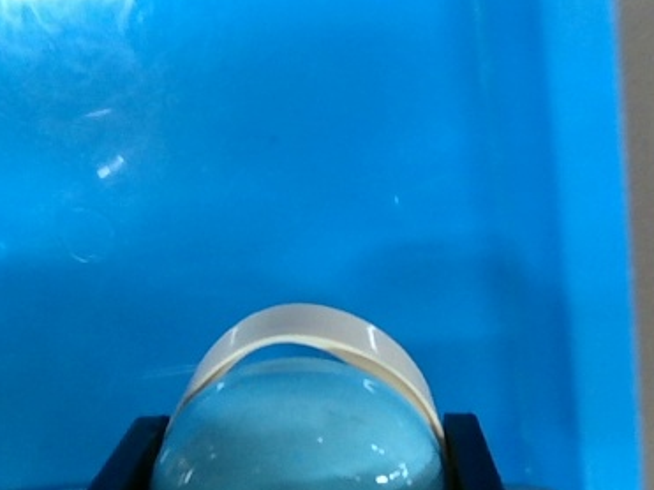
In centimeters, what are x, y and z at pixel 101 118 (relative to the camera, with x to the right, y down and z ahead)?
(-5.9, -3.3, 18.0)

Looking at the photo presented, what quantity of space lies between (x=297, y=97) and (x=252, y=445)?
3.38 inches

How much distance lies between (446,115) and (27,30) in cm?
10.9

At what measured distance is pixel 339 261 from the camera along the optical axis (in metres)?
0.19

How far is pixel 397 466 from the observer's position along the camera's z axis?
0.418 ft

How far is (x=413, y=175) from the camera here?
0.17 m

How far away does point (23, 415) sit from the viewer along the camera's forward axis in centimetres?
22.1

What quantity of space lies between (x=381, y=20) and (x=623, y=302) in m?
0.09

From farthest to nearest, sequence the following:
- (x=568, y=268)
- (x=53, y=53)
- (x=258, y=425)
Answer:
(x=53, y=53)
(x=568, y=268)
(x=258, y=425)

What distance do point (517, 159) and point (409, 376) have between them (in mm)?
58

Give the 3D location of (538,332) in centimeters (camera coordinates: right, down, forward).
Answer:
(5.5, 2.3, 17.8)

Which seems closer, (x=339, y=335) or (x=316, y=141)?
(x=339, y=335)

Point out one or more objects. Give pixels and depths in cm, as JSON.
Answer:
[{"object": "pale blue bell", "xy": [312, 476], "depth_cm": 12.4}, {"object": "tray floor", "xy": [136, 175], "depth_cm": 18.5}]

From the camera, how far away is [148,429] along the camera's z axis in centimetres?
15.2

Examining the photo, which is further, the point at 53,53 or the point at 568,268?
the point at 53,53

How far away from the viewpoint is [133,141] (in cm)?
18.1

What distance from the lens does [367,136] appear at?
17.2cm

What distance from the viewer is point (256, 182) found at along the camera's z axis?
0.18 metres
